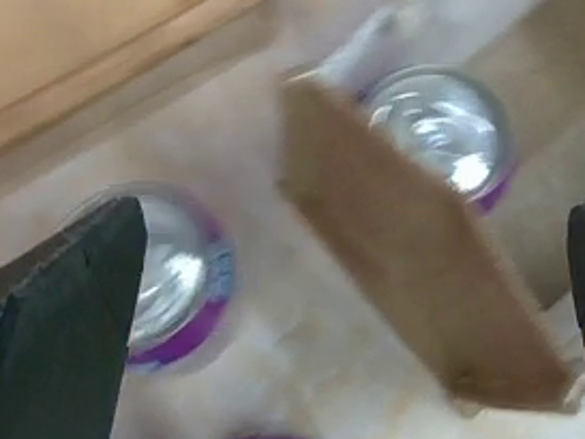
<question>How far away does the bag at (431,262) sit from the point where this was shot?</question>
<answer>0.297 m from the camera.</answer>
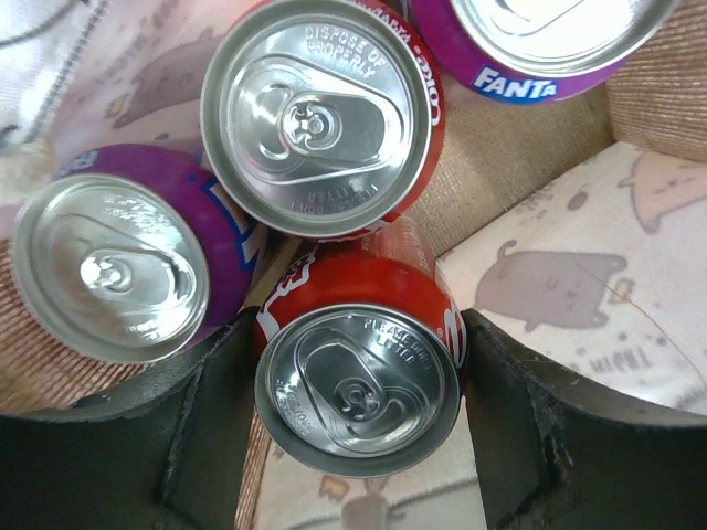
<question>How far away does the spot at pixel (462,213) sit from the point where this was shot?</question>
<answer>0.218 m from the camera.</answer>
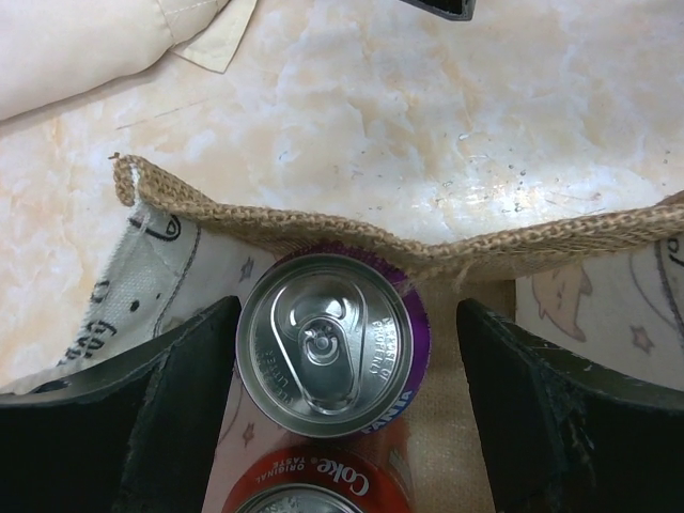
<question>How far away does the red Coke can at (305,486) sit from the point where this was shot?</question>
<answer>0.118 m from the camera.</answer>
